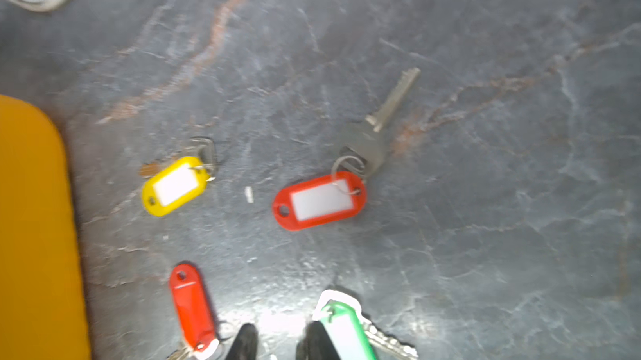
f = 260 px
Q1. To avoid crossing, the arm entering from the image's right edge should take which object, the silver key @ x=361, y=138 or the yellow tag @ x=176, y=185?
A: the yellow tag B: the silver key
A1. B: the silver key

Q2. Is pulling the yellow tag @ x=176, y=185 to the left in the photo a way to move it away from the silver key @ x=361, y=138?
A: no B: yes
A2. B: yes

